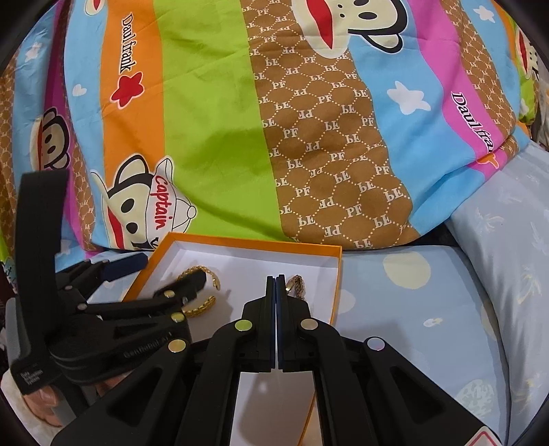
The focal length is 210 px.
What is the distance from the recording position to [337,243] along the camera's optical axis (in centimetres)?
21.6

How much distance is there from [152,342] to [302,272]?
5.76 inches

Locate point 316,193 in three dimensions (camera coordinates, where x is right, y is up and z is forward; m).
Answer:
(0.046, 0.043, 0.238)

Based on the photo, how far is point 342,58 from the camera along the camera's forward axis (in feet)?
0.693

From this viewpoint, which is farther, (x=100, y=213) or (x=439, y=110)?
(x=100, y=213)

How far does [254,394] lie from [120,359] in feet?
0.326

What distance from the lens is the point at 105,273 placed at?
0.142 m

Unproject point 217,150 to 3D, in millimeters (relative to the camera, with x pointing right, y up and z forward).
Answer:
(-74, 102, 248)

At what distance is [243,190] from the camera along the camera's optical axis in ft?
0.851

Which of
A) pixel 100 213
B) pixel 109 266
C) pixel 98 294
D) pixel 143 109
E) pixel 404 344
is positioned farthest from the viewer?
pixel 100 213

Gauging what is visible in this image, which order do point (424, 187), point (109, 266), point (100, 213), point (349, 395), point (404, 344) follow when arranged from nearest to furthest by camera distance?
point (349, 395) < point (404, 344) < point (109, 266) < point (424, 187) < point (100, 213)

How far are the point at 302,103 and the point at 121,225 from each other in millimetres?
349

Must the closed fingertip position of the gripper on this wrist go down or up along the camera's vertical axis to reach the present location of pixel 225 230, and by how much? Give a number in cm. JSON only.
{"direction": "up", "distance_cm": 3.8}

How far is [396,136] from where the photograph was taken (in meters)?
0.209

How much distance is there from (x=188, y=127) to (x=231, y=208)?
0.429 feet

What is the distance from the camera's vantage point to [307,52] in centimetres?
21.3

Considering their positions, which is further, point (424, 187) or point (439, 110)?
point (439, 110)

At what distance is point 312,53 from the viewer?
21.4cm

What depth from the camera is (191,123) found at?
24.4cm

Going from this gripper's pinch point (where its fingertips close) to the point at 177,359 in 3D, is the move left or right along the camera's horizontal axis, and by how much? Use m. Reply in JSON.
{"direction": "left", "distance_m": 0.033}

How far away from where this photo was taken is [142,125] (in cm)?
25.1

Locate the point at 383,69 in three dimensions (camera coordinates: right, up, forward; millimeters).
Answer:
(151, 227, 206)

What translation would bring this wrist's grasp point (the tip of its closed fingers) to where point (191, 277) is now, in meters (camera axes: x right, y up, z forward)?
(-0.065, 0.002, 0.020)

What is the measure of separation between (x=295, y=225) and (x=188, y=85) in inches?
9.89

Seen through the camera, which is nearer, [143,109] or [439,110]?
[439,110]

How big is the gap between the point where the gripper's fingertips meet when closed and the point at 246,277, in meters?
0.084

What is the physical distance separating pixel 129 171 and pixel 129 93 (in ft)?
0.457
